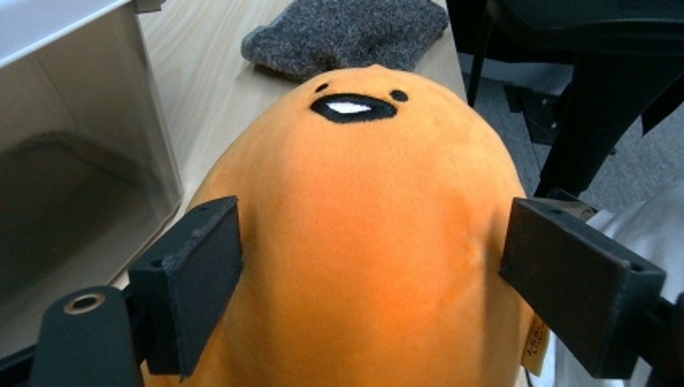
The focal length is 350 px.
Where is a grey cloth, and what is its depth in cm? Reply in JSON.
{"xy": [347, 36], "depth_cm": 27.9}
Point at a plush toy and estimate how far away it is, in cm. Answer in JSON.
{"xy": [363, 242], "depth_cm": 7.4}
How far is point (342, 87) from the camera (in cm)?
9.9
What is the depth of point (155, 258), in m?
0.06
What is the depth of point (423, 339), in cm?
7.3
